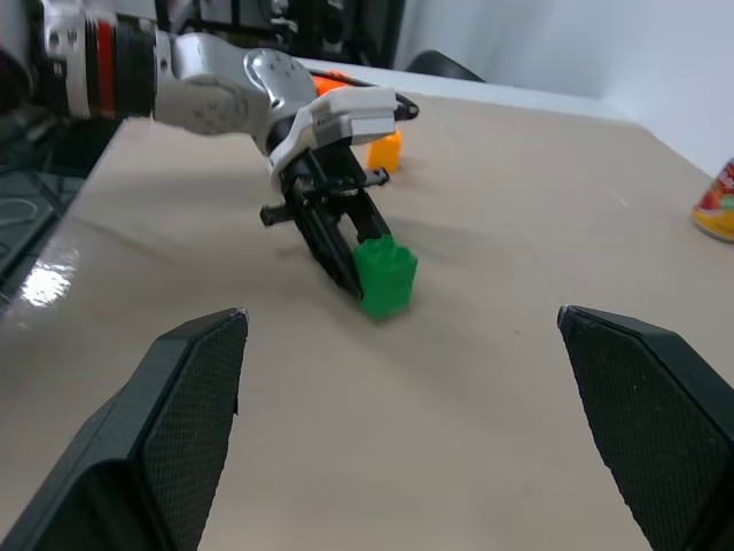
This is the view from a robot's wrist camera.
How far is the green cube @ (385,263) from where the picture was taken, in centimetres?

about 29.6 cm

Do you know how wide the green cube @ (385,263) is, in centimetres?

about 3.7 cm

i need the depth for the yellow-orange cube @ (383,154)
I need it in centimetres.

about 46.1 cm

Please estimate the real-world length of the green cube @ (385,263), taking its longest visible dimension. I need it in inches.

about 2.0 in

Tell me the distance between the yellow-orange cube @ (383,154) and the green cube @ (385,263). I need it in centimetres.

about 20.2 cm

